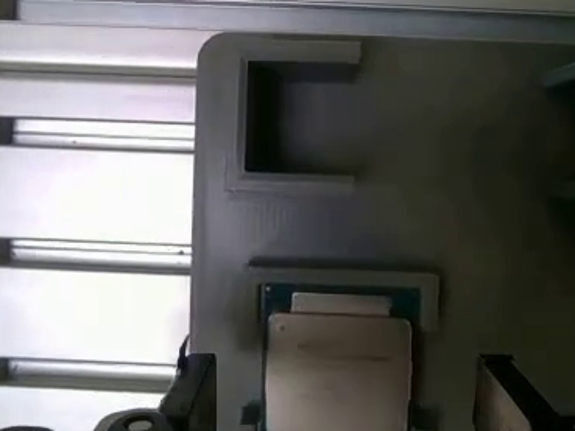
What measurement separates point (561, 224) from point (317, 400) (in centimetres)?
9.2

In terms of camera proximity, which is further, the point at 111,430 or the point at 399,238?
the point at 399,238

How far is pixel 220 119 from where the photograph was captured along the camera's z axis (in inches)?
7.46

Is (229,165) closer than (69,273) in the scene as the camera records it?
Yes

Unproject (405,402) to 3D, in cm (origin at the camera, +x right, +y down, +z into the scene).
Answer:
(3.5, 5.5, 18.2)

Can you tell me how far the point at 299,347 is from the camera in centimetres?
18.1

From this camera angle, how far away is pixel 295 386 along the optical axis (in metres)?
0.182

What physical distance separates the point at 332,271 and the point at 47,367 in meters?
0.103

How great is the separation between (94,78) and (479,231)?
5.19 inches

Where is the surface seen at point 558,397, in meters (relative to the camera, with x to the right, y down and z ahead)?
(0.086, 0.058, 0.196)

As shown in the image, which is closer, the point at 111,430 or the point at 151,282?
the point at 111,430

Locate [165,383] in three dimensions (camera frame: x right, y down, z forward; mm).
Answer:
(-40, 55, 206)

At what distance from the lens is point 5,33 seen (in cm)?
19.7

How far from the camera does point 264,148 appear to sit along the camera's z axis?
190 millimetres

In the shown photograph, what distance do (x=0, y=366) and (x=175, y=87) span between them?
0.110 m

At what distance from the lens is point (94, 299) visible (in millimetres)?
204

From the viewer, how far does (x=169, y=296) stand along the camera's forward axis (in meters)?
0.203

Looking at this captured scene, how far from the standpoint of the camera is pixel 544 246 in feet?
0.626

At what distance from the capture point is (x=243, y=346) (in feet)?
0.640

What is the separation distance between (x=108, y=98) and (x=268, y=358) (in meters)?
0.097

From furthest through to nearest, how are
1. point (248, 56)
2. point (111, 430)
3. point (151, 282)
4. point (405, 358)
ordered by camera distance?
point (151, 282)
point (405, 358)
point (248, 56)
point (111, 430)

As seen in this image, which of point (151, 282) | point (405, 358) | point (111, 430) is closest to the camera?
point (111, 430)

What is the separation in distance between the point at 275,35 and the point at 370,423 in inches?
4.78
